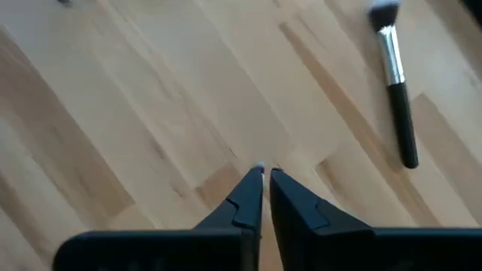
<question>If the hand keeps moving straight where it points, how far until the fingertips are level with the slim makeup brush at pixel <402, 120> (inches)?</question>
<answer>4 inches</answer>
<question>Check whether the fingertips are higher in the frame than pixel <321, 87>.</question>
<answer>No</answer>
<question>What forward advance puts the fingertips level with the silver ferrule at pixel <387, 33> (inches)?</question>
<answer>4 inches</answer>
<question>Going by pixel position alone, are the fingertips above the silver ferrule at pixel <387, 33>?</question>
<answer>No</answer>
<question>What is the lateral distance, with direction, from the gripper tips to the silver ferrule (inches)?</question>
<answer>Right by 4 inches</answer>
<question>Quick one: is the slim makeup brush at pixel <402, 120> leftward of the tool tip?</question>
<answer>No</answer>
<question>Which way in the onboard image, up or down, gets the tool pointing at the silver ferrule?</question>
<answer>Up</answer>
